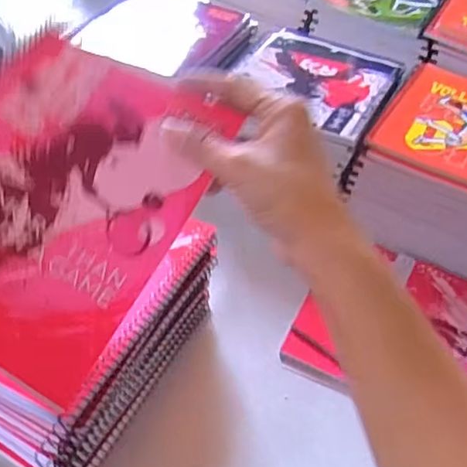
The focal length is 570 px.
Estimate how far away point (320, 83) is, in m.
0.604
